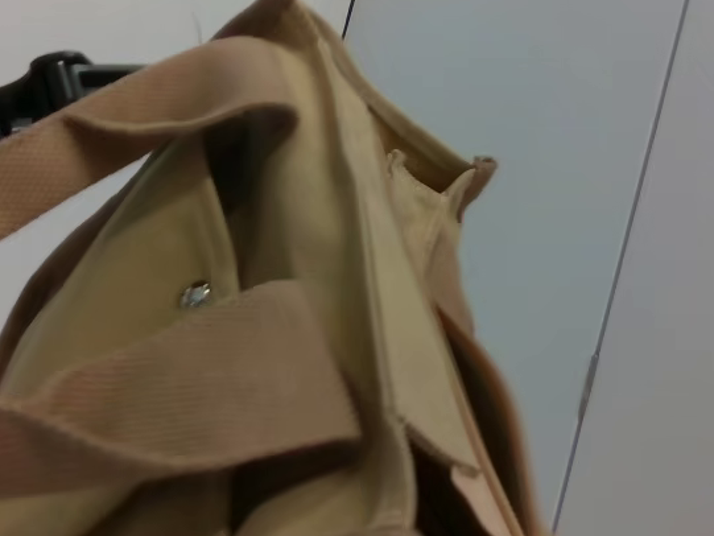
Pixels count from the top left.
Work out how far the spot at pixel <669, 481> is from the camera's viewpoint. Answer in m. No need to be exact. Answer in JSON. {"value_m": 0.53}
how far away is the spot at pixel <539, 421> from the camera in this shot
Answer in m. No need to be exact. Answer in JSON. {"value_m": 0.60}
For this image, determine the depth of the spot at pixel <595, 203>. Answer in m. No need to be exact. Answer in JSON. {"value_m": 0.61}
Are the camera and the spot at pixel <677, 181> less than 0.7 meters apart? Answer in JSON. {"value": true}
Estimate the distance between the camera and the spot at pixel <593, 468>. Answer in m. No need to be exact. Answer in JSON. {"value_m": 0.56}
The spot at pixel <556, 295> — depth, in m? No need to be exact. Answer in JSON. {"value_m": 0.62}
How much distance separates the camera from the spot at pixel <690, 143>, in m? No need to be exact. Answer in JSON. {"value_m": 0.57}
